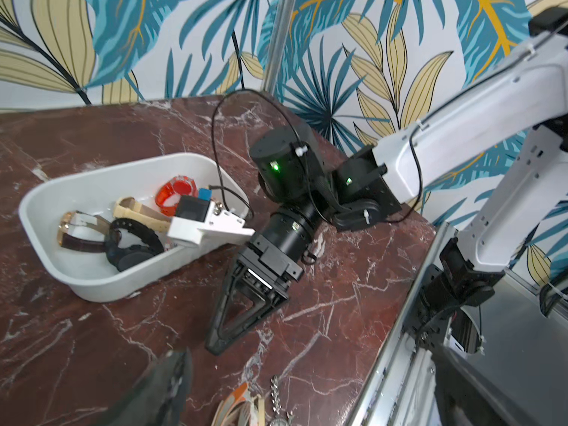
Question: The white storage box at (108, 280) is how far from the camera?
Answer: Somewhere near 0.286 metres.

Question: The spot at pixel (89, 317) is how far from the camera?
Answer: Somewhere near 0.318 metres.

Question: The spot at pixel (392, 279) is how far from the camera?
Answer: Somewhere near 0.491 metres.

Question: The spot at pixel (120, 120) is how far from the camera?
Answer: Somewhere near 0.562 metres.

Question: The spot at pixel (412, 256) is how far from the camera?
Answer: Somewhere near 0.555 metres.

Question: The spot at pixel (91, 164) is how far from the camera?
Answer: Somewhere near 0.468 metres.

